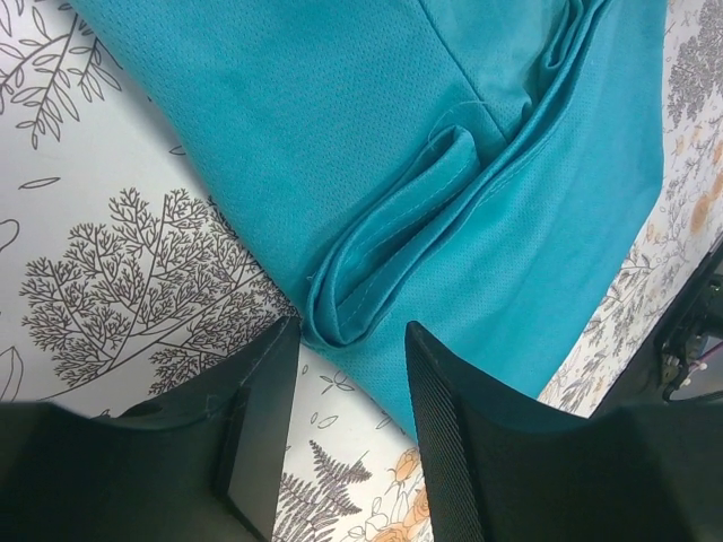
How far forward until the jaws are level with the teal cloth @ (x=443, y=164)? roughly 0.05 metres
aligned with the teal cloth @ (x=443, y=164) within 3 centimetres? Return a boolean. false
